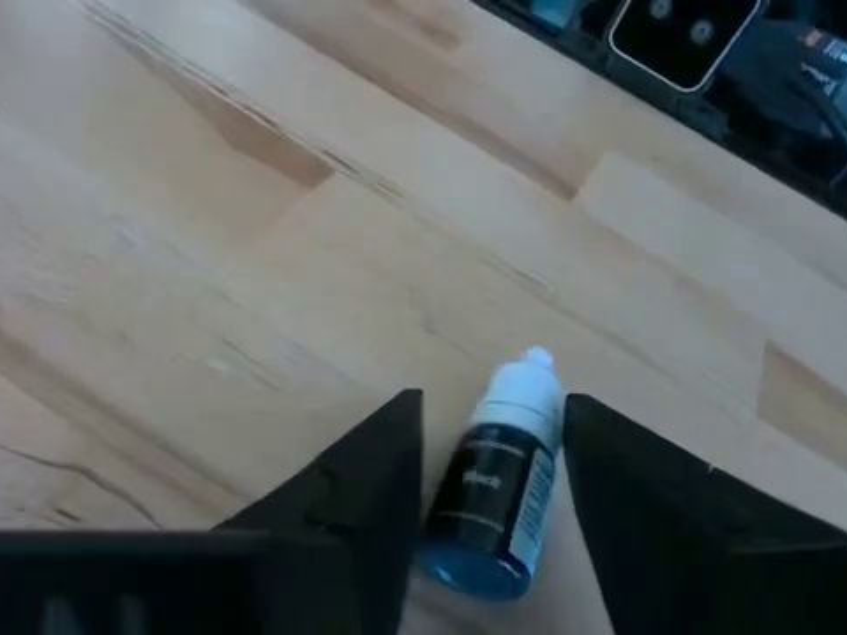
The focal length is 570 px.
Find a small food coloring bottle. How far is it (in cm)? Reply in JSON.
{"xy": [491, 485], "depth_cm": 8.9}
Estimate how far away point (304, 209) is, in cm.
14.5
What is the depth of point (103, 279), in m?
0.116
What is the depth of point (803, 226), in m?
0.218
